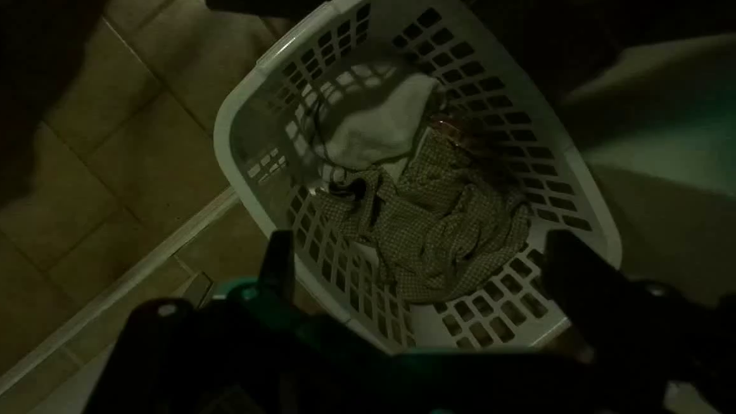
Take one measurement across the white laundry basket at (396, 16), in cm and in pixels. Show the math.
True size: about 61.4 cm
Opposite edges: (297, 25), (540, 344)
Size in the image = sqrt((540 - 297)^2 + (344 - 25)^2) = 401 px
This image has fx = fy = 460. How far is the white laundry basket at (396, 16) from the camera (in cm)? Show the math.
Distance from the camera = focal length * true size / size in the image = 460 * 61.4 / 401 = 70.4 cm
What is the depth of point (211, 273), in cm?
99.4
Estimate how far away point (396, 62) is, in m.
0.808
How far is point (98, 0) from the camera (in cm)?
96.4
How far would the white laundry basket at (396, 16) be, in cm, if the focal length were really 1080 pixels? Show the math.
Distance from the camera = focal length * true size / size in the image = 1080 * 61.4 / 401 = 165.4 cm
